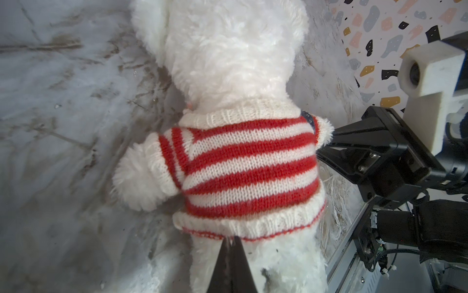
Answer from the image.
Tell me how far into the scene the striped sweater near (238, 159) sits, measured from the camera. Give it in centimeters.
9.3 cm.

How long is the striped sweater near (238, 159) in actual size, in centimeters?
10.4 cm.

